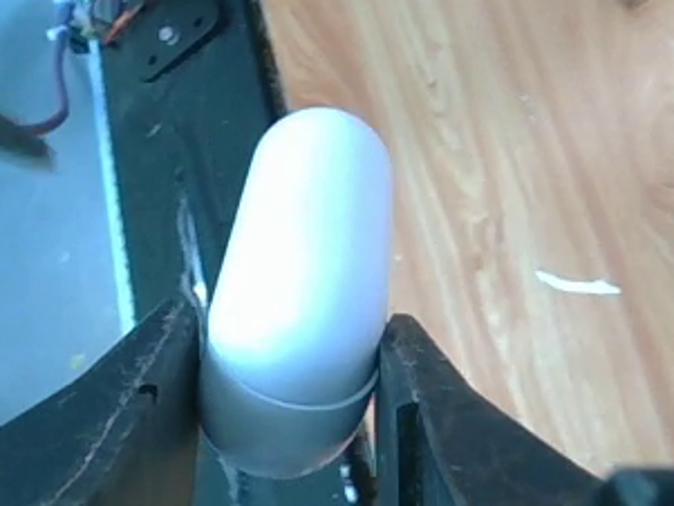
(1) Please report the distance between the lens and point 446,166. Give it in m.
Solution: Roughly 0.416 m.
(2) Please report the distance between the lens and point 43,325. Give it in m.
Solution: Roughly 0.584 m.
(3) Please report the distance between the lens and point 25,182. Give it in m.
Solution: Roughly 0.631 m.
